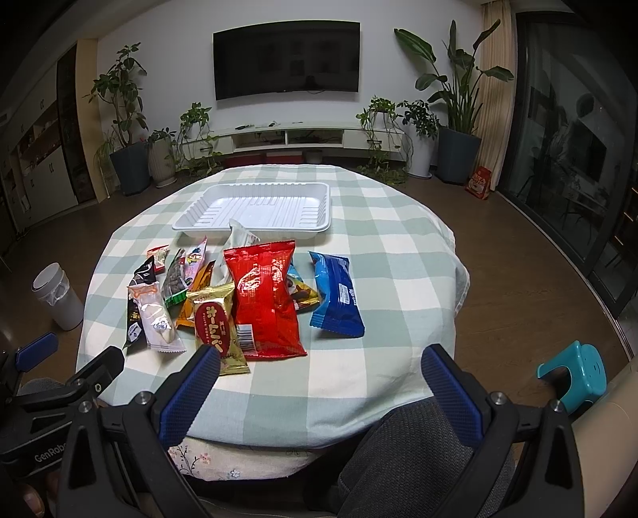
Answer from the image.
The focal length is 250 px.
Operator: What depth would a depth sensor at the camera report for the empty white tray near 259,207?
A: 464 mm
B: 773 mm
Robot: A
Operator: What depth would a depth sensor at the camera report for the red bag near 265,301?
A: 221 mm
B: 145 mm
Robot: A
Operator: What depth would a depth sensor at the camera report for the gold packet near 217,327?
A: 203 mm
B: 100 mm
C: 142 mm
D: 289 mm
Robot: A
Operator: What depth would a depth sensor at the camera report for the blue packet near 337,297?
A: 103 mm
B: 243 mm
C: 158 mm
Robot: B
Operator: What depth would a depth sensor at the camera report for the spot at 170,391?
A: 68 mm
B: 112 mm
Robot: A
